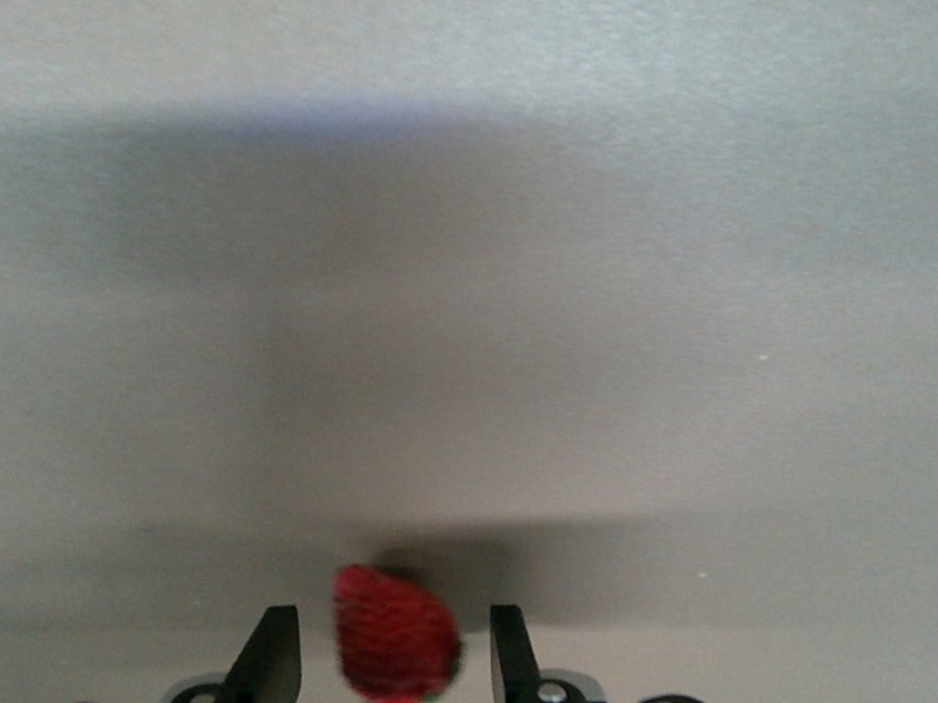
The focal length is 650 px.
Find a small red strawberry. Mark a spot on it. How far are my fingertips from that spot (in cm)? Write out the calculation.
Where the fingertips would meet: pixel (394, 638), depth ~ 16.4 cm
Small red strawberry: pixel (396, 633), depth ~ 15.1 cm
Forward = object depth - fingertip depth = 15.1 - 16.4 = -1.3 cm
Right of the fingertips ~ 0.1 cm
Down from the fingertips ~ -0.6 cm
Total distance = sqrt(forward**2 + right**2 + down**2) = sqrt((-1.3)**2 + 0.1**2 + (-0.6)**2) = 1.4 cm
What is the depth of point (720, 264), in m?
0.135
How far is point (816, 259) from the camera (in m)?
0.134
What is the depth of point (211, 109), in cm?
12.6
